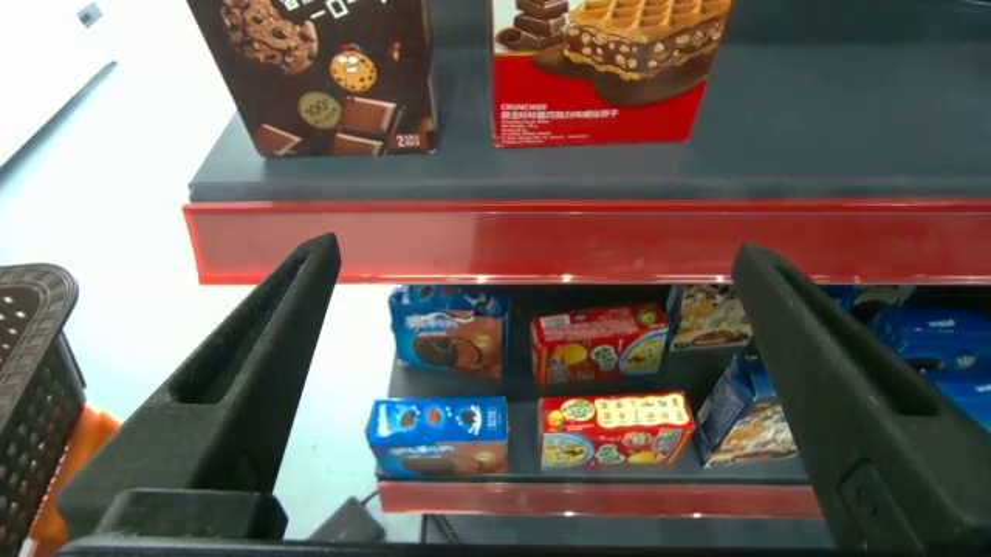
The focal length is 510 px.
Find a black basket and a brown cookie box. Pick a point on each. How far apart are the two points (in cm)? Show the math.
Black basket: pixel (31, 386), depth ≈ 24.2 cm
Brown cookie box: pixel (318, 70), depth ≈ 21.2 cm
Offset in the image plane ≈ 20.6 cm
Depth offset = 24.2 - 21.2 = 3.0 cm
Distance = √(offset in the image plane² + depth offset²) = √(20.6² + 3.0²) = 20.8 cm
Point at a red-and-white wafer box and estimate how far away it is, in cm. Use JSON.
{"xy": [603, 70], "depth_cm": 21.5}
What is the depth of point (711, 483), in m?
0.515
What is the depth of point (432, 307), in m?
0.574
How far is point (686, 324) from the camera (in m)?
0.589
